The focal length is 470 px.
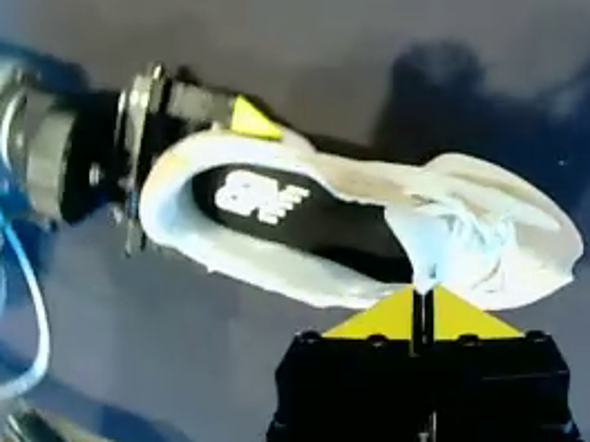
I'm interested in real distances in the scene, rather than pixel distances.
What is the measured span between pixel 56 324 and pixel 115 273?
12.0cm

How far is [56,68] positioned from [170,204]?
0.691 feet

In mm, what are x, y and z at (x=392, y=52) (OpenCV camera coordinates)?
(66, -118, 309)

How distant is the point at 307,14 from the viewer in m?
0.313

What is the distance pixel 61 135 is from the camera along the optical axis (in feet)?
0.803

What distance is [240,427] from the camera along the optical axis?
44.0 centimetres

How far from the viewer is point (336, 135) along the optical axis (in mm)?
334

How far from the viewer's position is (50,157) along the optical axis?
0.801 ft

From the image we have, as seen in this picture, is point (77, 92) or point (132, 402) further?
point (132, 402)

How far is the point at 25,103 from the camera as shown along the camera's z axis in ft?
0.878

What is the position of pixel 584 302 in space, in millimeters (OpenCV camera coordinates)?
(234, 80, 339)

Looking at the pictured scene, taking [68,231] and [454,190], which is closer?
[454,190]

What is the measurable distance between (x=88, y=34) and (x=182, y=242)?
208 millimetres

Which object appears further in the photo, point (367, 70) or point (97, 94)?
point (97, 94)

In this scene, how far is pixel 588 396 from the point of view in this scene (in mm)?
367

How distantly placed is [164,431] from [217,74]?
0.372 meters

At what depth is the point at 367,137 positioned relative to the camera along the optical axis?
330mm

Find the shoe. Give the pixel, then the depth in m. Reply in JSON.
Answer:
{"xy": [351, 224], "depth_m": 0.319}
